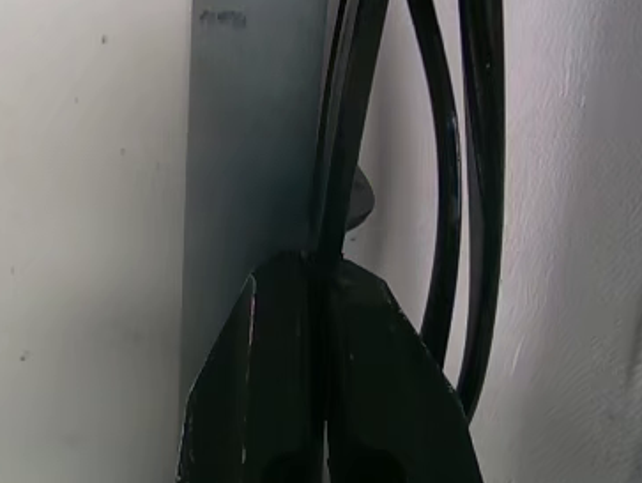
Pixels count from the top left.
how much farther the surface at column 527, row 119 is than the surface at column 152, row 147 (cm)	2.4
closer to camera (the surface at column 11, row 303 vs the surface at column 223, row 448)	surface at column 223, row 448
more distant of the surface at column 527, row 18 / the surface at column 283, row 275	surface at column 527, row 18
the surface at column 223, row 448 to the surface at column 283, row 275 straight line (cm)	4.2
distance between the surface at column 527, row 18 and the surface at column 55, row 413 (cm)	12.9
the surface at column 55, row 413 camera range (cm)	14.4
